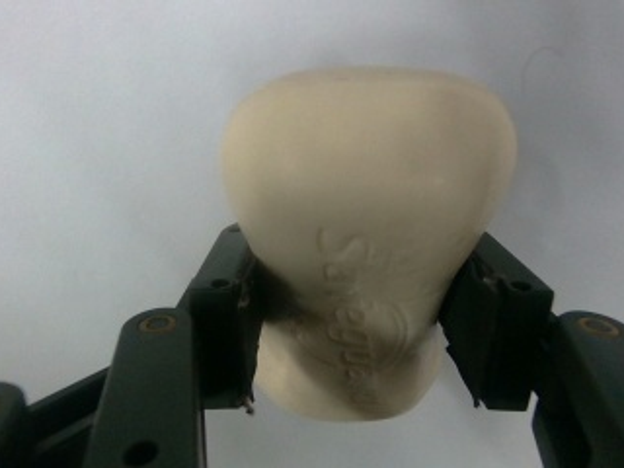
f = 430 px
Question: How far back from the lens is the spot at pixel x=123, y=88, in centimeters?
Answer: 11.5 centimeters

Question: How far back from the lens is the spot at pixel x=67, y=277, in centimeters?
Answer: 14.0 centimeters

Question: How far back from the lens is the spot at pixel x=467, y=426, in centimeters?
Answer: 16.3 centimeters

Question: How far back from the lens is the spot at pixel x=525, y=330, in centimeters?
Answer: 7.0 centimeters

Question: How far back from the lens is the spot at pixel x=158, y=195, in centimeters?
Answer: 12.8 centimeters

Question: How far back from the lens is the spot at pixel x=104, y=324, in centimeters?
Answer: 14.8 centimeters

